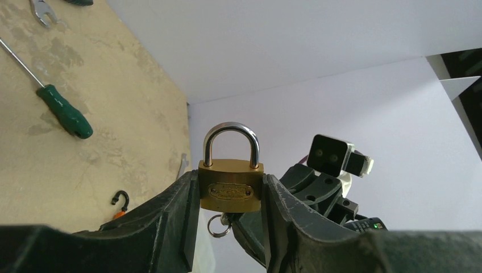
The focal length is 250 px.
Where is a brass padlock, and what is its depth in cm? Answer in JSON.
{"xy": [229, 176], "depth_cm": 13.1}
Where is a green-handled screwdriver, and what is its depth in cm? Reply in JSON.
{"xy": [73, 120], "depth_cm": 34.3}
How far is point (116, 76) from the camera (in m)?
0.503
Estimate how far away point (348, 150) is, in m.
0.260
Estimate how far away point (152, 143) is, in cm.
60.3
